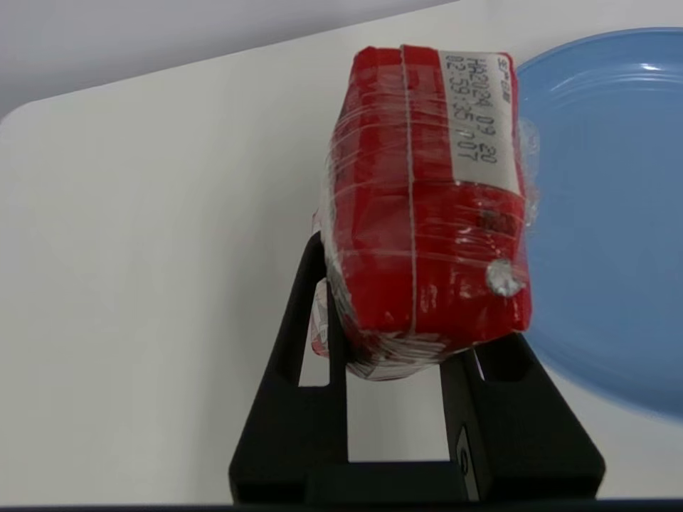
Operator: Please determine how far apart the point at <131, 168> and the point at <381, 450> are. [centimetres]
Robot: roughly 23.0 centimeters
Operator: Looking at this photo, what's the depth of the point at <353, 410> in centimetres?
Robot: roughly 21.1 centimeters
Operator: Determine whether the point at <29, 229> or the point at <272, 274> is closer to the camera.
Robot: the point at <272, 274>
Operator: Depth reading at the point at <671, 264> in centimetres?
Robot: roughly 21.1 centimeters
